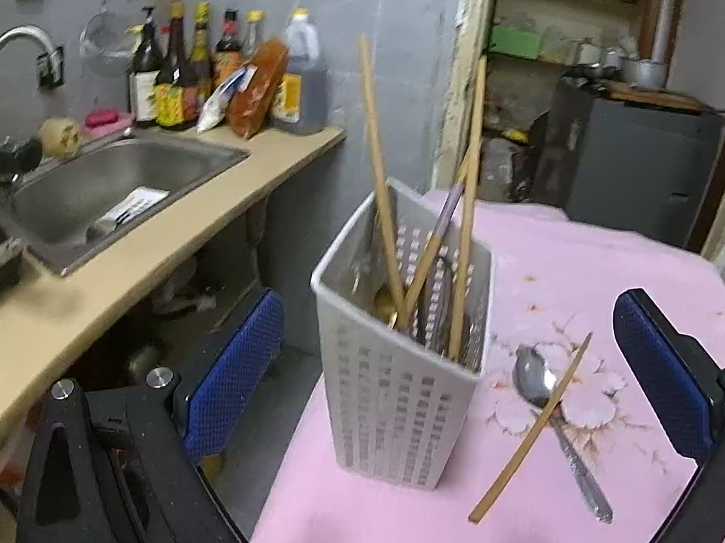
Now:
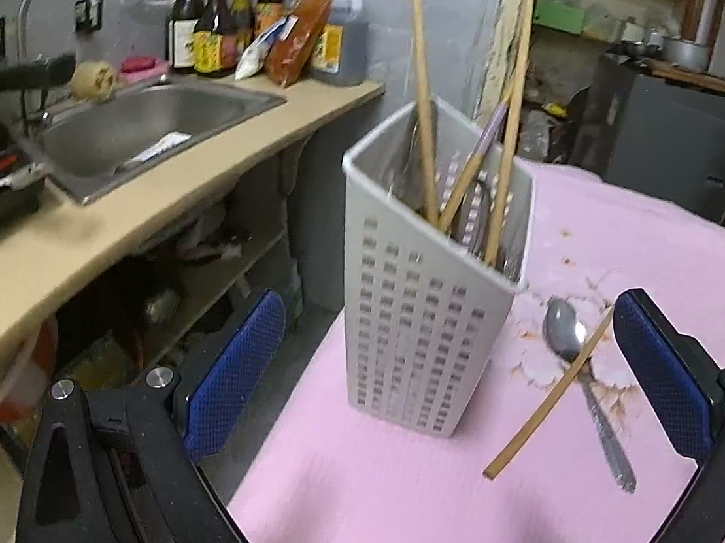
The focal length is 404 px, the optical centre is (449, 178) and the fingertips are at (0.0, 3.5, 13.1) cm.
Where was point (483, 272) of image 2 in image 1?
[448, 367]
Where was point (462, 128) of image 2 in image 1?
[421, 208]
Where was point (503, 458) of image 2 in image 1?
[486, 502]
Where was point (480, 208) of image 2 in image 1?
[444, 281]
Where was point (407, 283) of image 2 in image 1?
[380, 376]
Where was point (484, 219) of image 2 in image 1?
[448, 292]
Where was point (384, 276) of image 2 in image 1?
[359, 370]
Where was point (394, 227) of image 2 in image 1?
[364, 335]
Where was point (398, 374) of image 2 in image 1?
[381, 437]
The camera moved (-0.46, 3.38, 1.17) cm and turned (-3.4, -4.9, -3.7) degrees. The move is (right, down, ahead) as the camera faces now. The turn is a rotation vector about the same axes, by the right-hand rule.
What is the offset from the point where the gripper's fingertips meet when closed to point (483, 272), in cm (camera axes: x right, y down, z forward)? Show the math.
Match in image 1: (448, 367)
Lens distortion: too large to triangulate
Depth by eye ≈ 14.4 cm
Right of the camera = (x − centre x) × depth ÷ focal length = (483 − 449) × 14.4 ÷ 404 = 1.2 cm
Down from the camera = (y − centre y) × depth ÷ focal length = (272 − 178) × 14.4 ÷ 404 = 3.4 cm
Offset = (right, down, depth) − fingertips = (1.2, 3.4, 14.4) − (0.0, 3.5, 13.1) = (1.2, -0.1, 1.3) cm
Would closing now pinch that exact spot? maybe
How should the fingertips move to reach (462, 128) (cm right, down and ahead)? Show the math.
Match in image 1: (421, 208)
Lens distortion: small
Corrected for the turn = (421, 208) rotated by (3.4, 4.9, 3.7) degrees = (455, 183)
Disparity in y = 183 − 128 = 55 px
Pixels from centre = 183 − 178 = 5 px
Depth = (focal length × move down − pixels from centre × move ahead) ÷ disparity = (404 × 3.38 − 5 × 1.17) ÷ 55 = (1365.52 − 5.85) ÷ 55 = 1359.67 ÷ 55 = 24.7 cm
Right of the camera = (x − centre x) × depth ÷ focal length = (462 − 449) × 24.7 ÷ 404 = 0.8 cm
Down from the camera = (y − centre y) × depth ÷ focal length = (128 − 178) × 24.7 ÷ 404 = -3.1 cm
Offset = (right, down, depth) − fingertips = (0.8, -3.1, 24.7) − (0.0, 3.5, 13.1) = (0.8, -6.6, 11.6) cm
Would closing now pinch that exact spot? no
